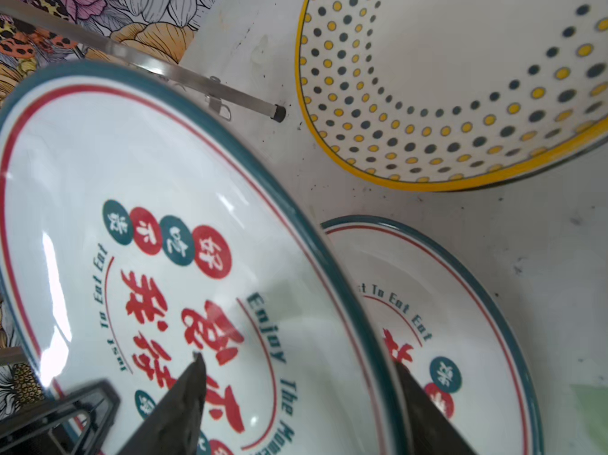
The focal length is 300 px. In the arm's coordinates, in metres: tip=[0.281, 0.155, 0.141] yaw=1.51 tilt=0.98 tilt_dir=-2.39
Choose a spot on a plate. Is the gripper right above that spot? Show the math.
Plate: pixel (493, 40)
Where the gripper would land: (451, 317)
Gap right in the picture: about 0.033 m
Gap up in the picture: about 0.146 m
Picture right, in the arm's axes = (cos(yaw), sin(yaw)) = (cos(1.51), sin(1.51)) = (0.061, 0.998)
Picture up, in the arm's axes = (-sin(yaw), cos(yaw)) = (-0.998, 0.061)
Move = gap right * picture right + gap up * picture up = 0.033 * (0.061, 0.998) + 0.146 * (-0.998, 0.061) = (-0.144, 0.042) m
Goal = tip + move = (0.281, 0.155) + (-0.144, 0.042) = (0.137, 0.197) m
Length of the move = sqrt((-0.144)^2 + 0.042^2) = 0.150 m
Lined up (within 0.02 m)? 0.150 >= 0.02, so no
